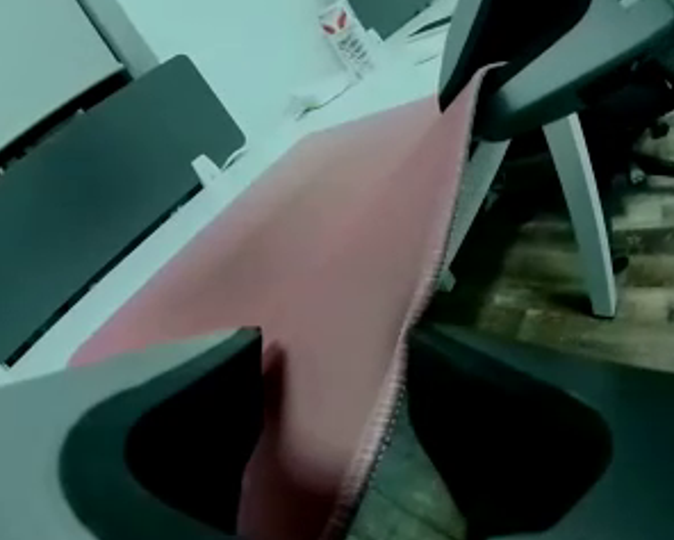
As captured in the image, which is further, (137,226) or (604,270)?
(604,270)

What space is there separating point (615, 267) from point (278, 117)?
3.104ft

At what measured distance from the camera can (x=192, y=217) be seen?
20.34 inches

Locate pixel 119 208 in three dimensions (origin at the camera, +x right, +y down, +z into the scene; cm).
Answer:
(-38.3, -8.9, 54.0)

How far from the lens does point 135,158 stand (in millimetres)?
536

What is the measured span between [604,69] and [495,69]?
1.94 inches

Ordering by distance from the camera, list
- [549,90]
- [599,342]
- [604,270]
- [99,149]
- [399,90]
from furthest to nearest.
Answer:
[599,342]
[604,270]
[99,149]
[399,90]
[549,90]

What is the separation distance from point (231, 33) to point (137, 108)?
1.076ft

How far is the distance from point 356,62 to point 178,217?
418mm

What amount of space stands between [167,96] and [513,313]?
0.99m

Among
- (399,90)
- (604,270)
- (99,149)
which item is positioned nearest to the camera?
(399,90)

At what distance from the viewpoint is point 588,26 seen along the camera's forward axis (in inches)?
3.34

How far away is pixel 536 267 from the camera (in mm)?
957

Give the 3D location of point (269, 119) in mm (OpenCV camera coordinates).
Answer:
(-163, -354, 757)

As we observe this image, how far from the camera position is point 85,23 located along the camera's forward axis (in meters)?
0.59

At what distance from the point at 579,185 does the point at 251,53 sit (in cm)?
76.5

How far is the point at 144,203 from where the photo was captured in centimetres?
56.6

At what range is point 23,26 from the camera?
1.643ft

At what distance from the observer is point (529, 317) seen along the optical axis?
880mm

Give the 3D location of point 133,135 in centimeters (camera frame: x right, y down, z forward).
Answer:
(-36.8, -22.1, 52.3)

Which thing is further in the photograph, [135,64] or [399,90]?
[135,64]

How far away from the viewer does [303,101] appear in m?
0.63

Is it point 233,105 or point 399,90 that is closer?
point 399,90
